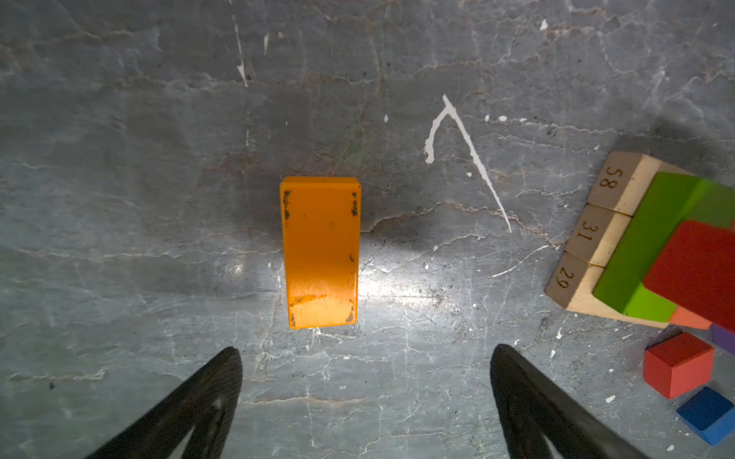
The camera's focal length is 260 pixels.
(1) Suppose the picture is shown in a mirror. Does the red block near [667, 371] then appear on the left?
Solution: yes
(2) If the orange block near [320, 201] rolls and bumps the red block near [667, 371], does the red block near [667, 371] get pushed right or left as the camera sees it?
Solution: right
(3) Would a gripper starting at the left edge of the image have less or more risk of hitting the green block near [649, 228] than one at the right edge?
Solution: less
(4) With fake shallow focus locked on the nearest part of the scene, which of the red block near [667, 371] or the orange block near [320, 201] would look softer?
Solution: the red block
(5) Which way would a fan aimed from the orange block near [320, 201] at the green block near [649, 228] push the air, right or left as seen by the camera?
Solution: right
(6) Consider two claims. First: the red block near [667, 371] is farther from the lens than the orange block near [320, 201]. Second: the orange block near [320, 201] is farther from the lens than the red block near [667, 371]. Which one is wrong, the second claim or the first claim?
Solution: the second claim
